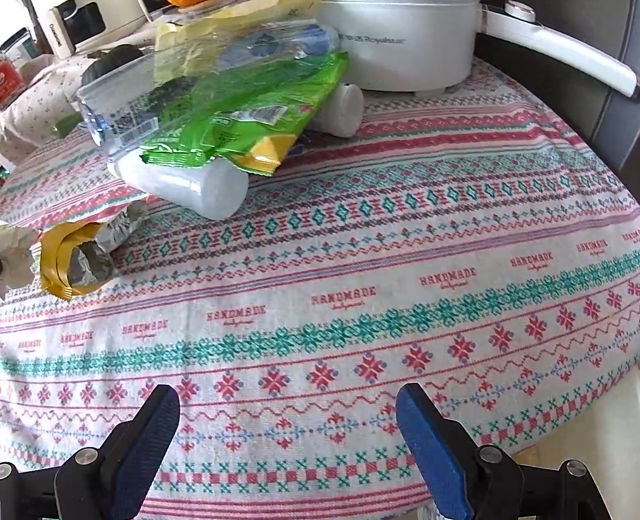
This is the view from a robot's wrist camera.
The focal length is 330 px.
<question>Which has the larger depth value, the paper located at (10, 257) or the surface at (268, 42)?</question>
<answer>surface at (268, 42)</answer>
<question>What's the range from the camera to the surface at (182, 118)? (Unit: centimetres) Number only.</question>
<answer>20.1</answer>
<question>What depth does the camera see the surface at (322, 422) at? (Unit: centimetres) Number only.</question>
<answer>16.7</answer>
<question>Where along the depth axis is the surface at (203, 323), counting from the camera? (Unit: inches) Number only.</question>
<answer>8.2</answer>
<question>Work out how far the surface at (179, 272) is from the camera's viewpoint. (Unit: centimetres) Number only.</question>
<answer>23.3</answer>
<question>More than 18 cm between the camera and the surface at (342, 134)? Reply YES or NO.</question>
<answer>YES</answer>
